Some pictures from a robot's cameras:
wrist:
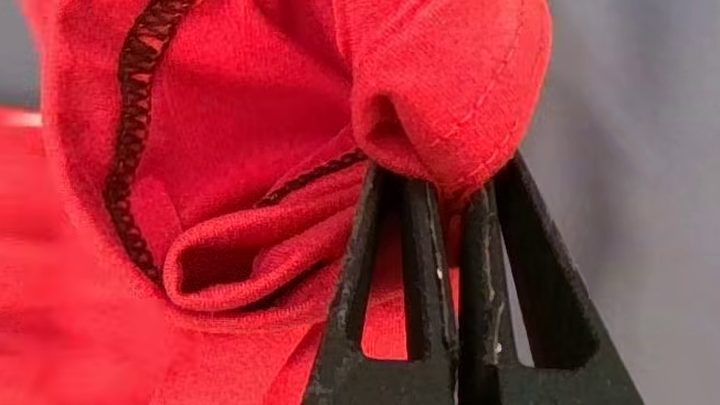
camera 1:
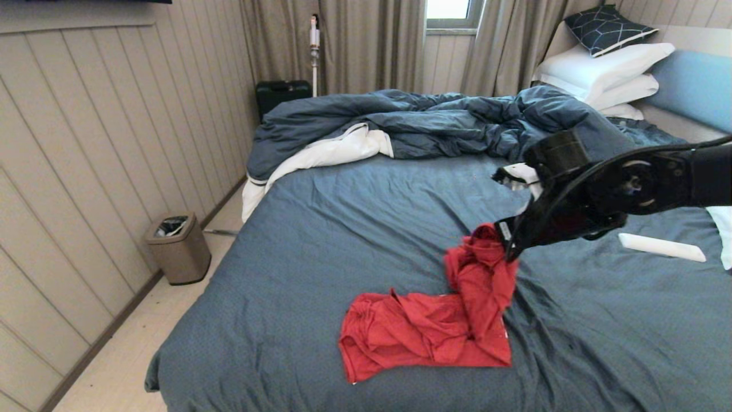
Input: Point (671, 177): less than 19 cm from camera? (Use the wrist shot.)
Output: no
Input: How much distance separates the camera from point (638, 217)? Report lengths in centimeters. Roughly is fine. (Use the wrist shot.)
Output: around 29 cm
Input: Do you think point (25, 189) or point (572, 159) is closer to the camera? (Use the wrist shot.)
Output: point (25, 189)
